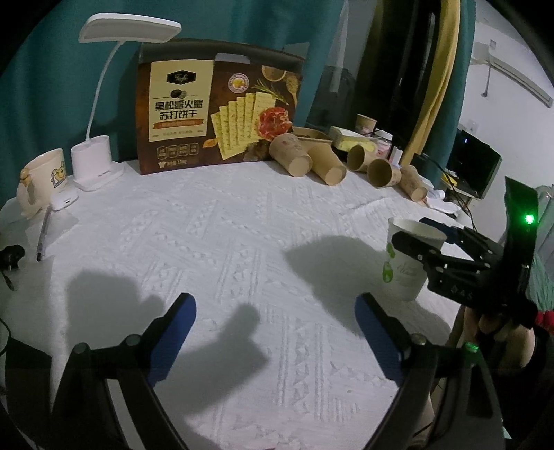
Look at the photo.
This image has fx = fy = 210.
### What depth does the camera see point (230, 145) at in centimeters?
Relative to the camera, point (230, 145) sits at a depth of 40.8 centimetres.

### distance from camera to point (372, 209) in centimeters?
Seen from the camera, point (372, 209) lies at a depth of 39.5 centimetres.

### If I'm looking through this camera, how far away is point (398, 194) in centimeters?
Point (398, 194) sits 49.3 centimetres from the camera.

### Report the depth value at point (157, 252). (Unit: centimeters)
Point (157, 252) appears at a camera distance of 22.0 centimetres.

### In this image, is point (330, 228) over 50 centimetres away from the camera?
No

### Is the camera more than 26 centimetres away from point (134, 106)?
Yes

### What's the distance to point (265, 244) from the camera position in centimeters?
Along the camera's viewing axis, point (265, 244) is 26.5 centimetres out.

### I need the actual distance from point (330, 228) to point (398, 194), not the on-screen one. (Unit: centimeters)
Straight-line distance, point (330, 228) to point (398, 194): 31.4 centimetres.

